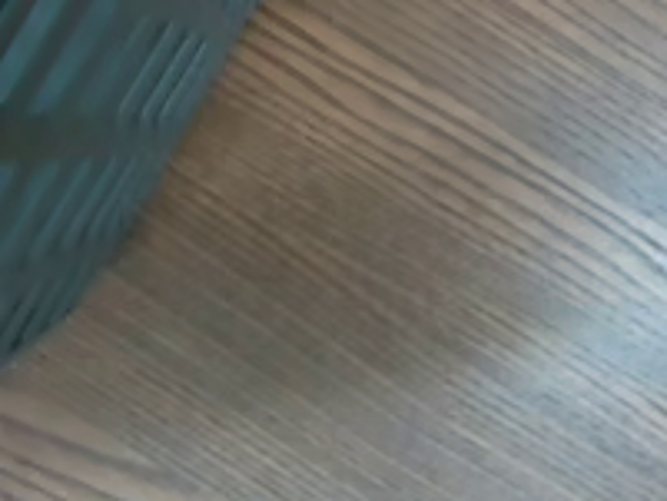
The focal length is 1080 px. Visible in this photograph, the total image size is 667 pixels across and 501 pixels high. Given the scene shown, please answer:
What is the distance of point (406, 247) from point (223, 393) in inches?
3.20

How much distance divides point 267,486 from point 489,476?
7.8 centimetres

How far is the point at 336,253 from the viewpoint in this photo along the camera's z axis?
0.39m

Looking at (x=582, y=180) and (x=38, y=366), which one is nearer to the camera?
(x=582, y=180)

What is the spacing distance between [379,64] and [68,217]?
0.471 feet

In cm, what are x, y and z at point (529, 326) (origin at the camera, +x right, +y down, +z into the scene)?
(7.0, 2.7, 38.0)

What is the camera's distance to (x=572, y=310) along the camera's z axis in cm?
37.8

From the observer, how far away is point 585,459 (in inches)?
15.00

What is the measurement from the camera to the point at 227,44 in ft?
1.14

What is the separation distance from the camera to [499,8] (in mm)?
375

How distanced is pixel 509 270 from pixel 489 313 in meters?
0.02

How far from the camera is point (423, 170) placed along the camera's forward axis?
0.38 meters

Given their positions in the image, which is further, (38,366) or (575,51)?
(38,366)

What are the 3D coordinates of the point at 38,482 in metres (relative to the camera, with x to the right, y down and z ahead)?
(-0.099, 0.079, 0.407)

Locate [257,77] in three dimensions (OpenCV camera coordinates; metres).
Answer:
(-0.025, -0.061, 0.387)

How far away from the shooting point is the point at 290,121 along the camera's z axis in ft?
1.27

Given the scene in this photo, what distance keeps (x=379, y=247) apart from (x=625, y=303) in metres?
0.09

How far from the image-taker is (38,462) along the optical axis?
40.6 centimetres

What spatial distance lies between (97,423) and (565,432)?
0.16 meters

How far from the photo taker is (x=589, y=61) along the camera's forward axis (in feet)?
1.22
